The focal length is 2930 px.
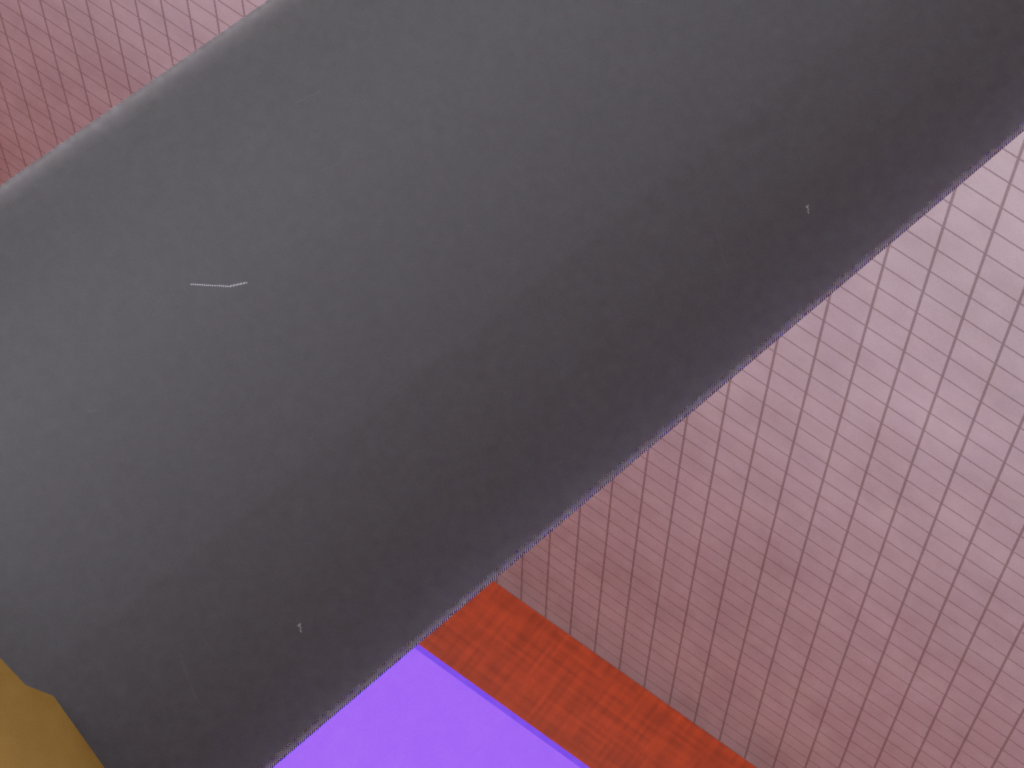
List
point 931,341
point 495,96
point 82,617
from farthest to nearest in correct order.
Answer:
point 931,341 > point 495,96 > point 82,617

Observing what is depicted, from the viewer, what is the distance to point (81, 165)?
37.2 cm

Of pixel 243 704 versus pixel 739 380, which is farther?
pixel 739 380

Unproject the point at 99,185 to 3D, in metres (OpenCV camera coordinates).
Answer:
(-0.052, -0.025, 0.368)

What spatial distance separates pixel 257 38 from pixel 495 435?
6.3 centimetres

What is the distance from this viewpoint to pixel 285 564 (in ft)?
1.164

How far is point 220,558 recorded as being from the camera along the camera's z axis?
349 millimetres

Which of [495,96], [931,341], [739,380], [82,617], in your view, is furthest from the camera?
[739,380]

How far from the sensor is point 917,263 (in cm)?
110.9

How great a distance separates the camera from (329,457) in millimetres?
356

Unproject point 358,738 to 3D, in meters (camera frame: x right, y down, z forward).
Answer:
(-0.041, 0.094, 0.781)

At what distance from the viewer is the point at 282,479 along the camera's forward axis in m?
0.352

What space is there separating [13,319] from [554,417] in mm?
72

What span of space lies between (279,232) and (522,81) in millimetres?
40

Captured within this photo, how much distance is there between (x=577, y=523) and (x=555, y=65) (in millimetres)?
1220

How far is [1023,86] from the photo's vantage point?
42.9 centimetres

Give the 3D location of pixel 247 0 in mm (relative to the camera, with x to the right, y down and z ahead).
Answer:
(-119, -173, 1323)

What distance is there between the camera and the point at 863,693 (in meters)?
1.514

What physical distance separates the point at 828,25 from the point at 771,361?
871mm

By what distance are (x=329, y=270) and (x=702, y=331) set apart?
60 mm

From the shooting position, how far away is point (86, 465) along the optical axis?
34.3 centimetres
